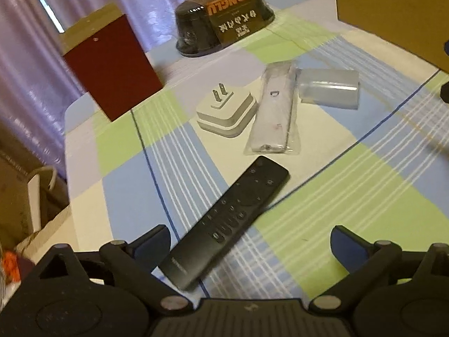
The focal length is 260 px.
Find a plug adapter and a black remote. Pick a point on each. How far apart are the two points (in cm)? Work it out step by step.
Plug adapter: at (226, 111), depth ≈ 29.5 cm
Black remote: at (226, 220), depth ≈ 23.2 cm
Difference across the image ≈ 11.2 cm
Depth difference = 29.5 − 23.2 = 6.3 cm
Total distance = √(difference across the image² + depth difference²) = √(11.2² + 6.3²) = 12.9 cm
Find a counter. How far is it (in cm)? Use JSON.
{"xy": [345, 206], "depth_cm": 23.0}
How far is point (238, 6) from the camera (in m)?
0.40
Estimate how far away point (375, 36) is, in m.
0.37
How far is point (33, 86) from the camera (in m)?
0.93
